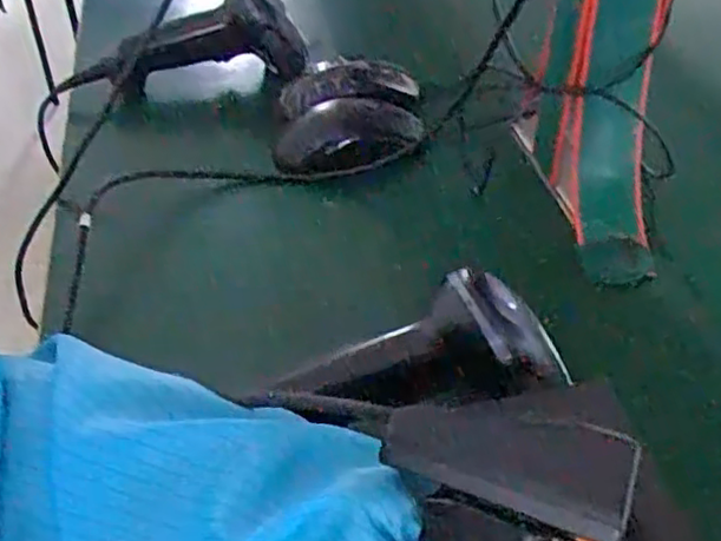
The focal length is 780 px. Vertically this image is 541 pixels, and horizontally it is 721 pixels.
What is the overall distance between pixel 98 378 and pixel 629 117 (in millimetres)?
346

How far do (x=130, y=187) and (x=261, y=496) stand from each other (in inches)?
15.23

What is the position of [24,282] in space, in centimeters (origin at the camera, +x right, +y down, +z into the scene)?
(-26.7, 0.9, 60.7)

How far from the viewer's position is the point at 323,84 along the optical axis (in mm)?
596

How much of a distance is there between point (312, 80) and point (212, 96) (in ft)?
0.41

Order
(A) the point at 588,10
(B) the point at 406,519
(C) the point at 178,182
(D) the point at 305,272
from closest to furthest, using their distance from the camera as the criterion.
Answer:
(B) the point at 406,519 → (A) the point at 588,10 → (C) the point at 178,182 → (D) the point at 305,272

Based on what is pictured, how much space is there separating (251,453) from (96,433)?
0.168 ft

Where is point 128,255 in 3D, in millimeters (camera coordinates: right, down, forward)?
(-195, -13, 645)

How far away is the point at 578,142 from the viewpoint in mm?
495

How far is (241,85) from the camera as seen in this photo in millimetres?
674

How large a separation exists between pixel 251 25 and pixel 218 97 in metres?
0.07

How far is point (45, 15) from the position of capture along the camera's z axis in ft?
6.03

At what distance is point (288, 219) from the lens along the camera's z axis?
60.1 cm

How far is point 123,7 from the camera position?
1.11 m

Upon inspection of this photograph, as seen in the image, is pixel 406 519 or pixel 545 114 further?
pixel 545 114

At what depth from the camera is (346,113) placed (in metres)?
0.59

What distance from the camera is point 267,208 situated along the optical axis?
0.59 meters

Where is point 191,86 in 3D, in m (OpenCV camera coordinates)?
(-0.150, -0.164, 0.686)

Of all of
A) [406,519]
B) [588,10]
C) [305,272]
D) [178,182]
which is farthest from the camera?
[305,272]

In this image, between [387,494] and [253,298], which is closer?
[387,494]

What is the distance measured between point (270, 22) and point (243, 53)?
0.04 meters

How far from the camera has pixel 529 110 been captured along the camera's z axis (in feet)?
1.89

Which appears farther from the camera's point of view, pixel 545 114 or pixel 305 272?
pixel 305 272
